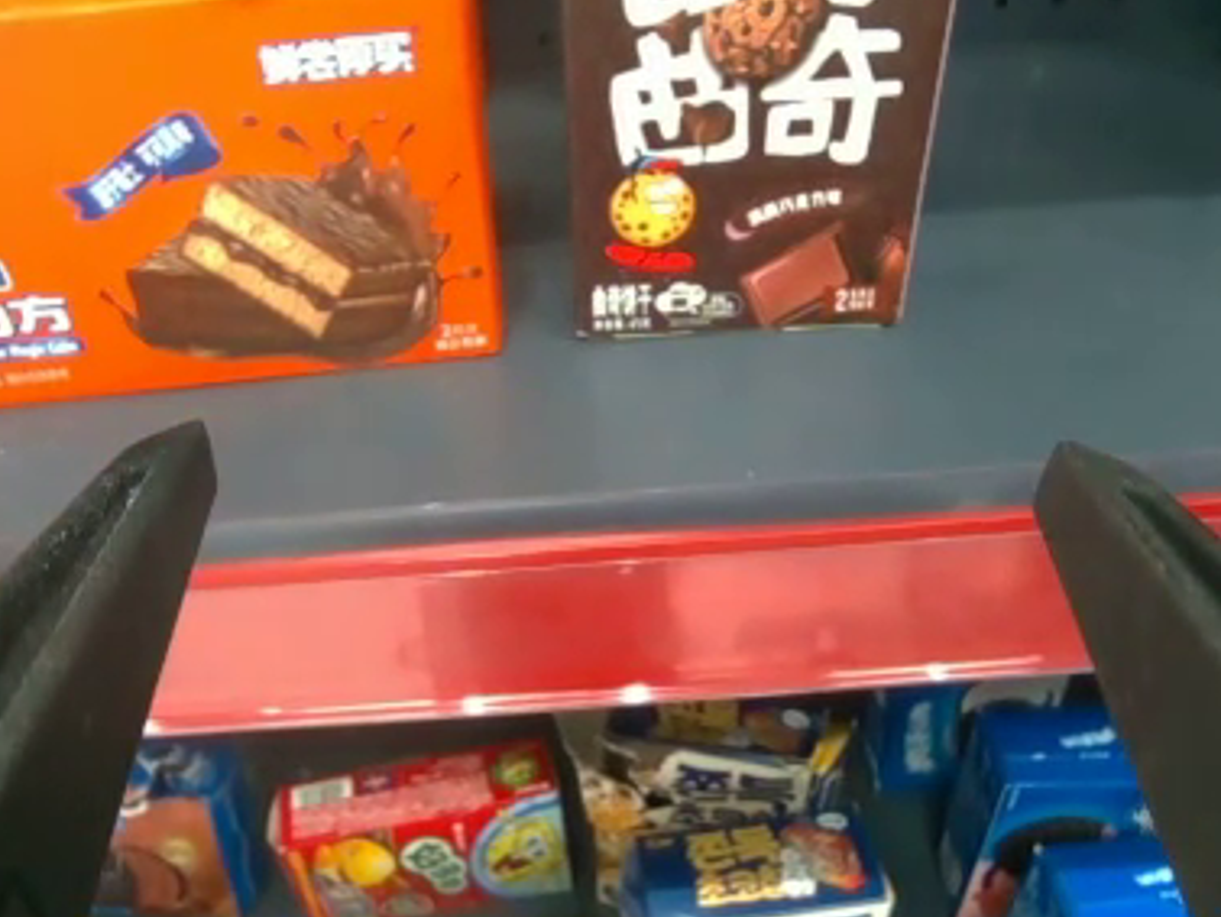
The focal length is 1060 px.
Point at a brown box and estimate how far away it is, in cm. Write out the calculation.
Position in the image: (753, 43)
Opposite edges: (571, 136), (927, 136)
Size in pixels = 927 - 571 = 356 px
Real size ≈ 8.3 cm
Depth = focal length * real size / size in pixels = 1060 * 8.3 / 356 = 24.7 cm
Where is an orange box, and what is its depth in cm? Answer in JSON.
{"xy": [111, 176], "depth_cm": 23.9}
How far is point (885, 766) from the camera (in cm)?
60.1
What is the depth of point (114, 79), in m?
0.224
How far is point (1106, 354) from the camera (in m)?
0.265
